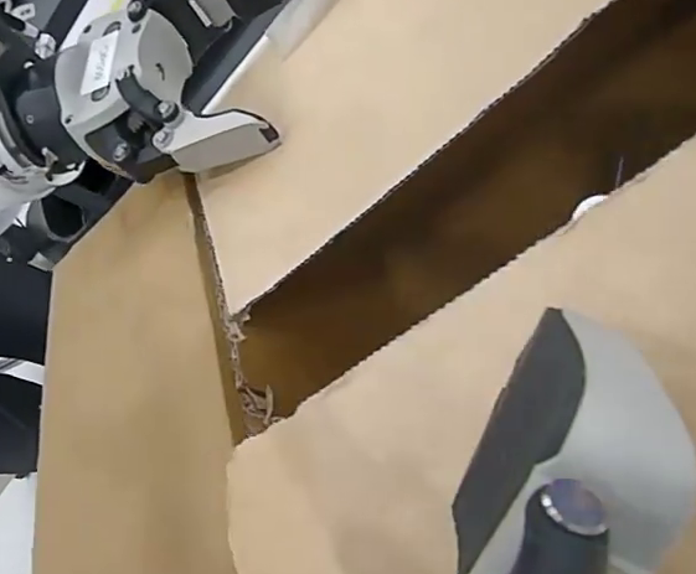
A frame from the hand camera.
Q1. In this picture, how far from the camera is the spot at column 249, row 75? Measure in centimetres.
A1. around 29.6 cm

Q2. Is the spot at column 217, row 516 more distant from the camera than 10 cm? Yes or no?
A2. yes

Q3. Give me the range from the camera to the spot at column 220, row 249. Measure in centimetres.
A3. around 26.3 cm

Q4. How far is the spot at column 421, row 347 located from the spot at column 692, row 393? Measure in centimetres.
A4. around 6.5 cm

